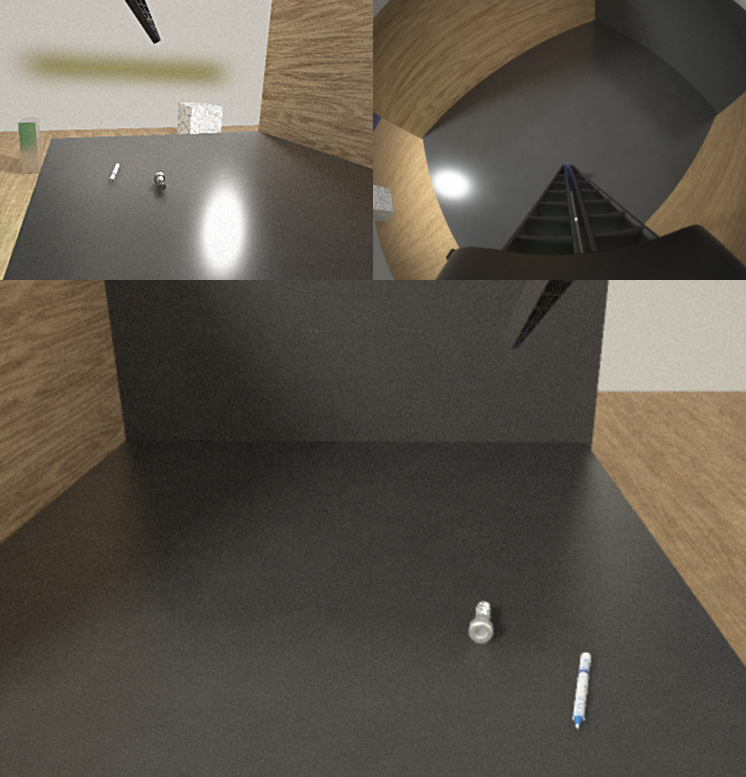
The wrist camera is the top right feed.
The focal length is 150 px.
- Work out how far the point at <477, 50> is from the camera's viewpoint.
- 0.503 meters
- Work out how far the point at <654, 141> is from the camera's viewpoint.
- 0.442 meters
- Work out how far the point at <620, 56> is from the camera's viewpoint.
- 0.588 meters
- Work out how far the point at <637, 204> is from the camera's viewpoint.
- 0.385 meters
